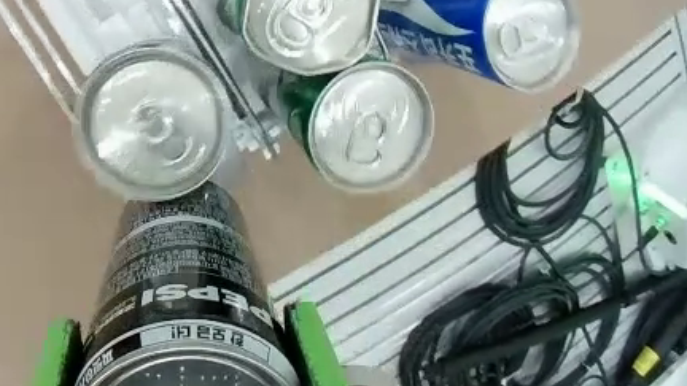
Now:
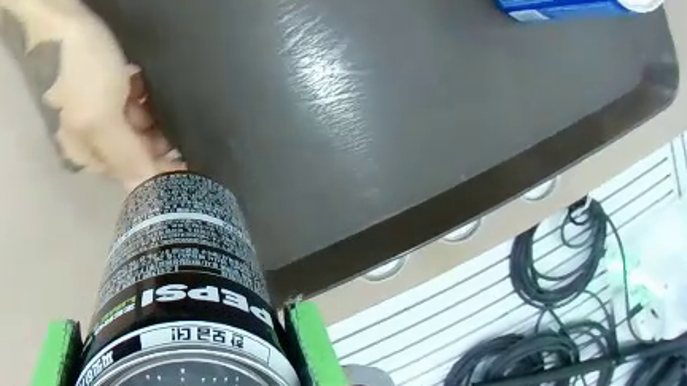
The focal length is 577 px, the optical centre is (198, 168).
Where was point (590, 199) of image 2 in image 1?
[582, 90]
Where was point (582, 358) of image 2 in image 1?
[582, 303]
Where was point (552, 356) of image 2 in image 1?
[543, 306]
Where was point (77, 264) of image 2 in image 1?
out of view
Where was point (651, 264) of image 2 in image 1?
[663, 173]
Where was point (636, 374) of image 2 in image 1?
[646, 311]
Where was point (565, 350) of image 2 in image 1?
[560, 297]
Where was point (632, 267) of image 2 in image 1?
[640, 178]
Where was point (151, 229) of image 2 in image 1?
moved
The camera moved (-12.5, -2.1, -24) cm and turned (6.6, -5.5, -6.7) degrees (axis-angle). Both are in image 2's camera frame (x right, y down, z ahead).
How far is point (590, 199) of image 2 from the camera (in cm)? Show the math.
Same point in image 1: (582, 90)
Lens distortion: too large to triangulate
Estimated depth ≈ 70.3 cm
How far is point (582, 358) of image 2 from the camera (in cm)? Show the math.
Same point in image 1: (582, 303)
Lens distortion: too large to triangulate
Estimated depth ≈ 76.6 cm
